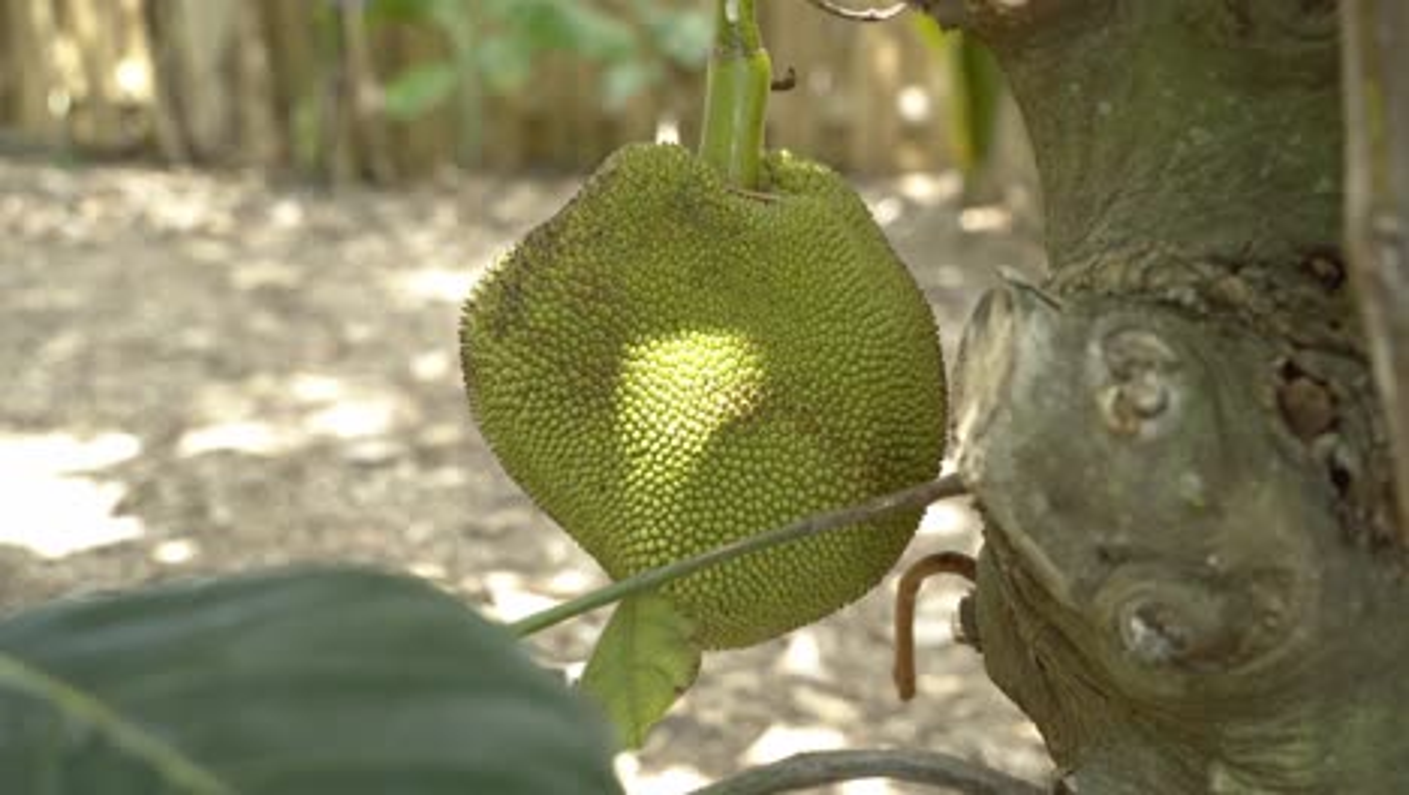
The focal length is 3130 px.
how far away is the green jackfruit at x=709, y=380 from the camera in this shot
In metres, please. Around 1.455 m
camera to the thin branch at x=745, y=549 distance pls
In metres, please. Around 1.336 m
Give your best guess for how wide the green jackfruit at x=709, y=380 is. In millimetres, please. Around 226 mm
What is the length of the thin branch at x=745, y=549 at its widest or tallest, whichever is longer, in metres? Around 0.204 m
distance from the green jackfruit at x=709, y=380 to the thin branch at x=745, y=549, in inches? Around 5.5 in
